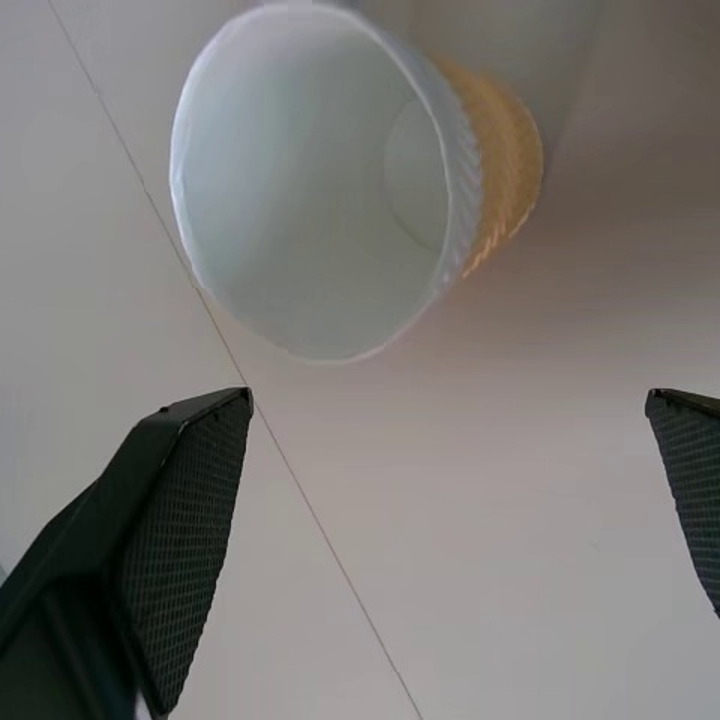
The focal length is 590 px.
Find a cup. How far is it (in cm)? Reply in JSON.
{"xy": [351, 171], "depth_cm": 17.5}
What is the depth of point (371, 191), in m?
0.184
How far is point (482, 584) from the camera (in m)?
0.250
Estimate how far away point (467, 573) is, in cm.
25.2
